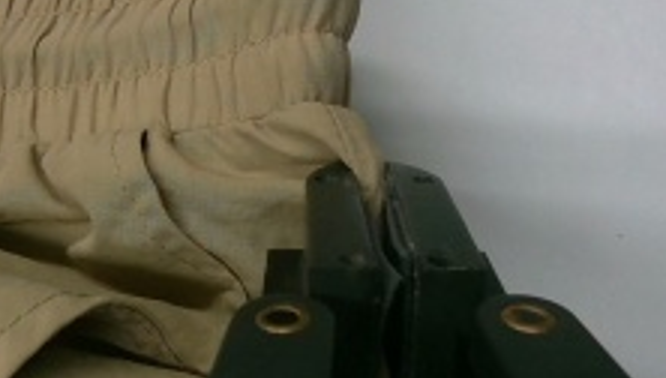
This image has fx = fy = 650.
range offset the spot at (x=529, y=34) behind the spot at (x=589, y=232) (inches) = 1.0
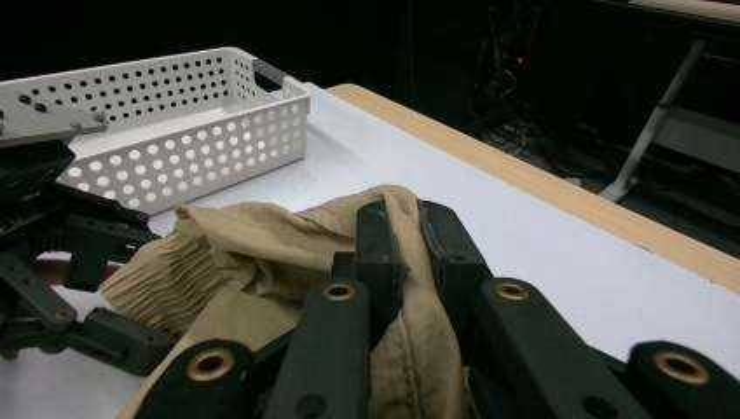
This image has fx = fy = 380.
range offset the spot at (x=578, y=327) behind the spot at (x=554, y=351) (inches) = 9.4
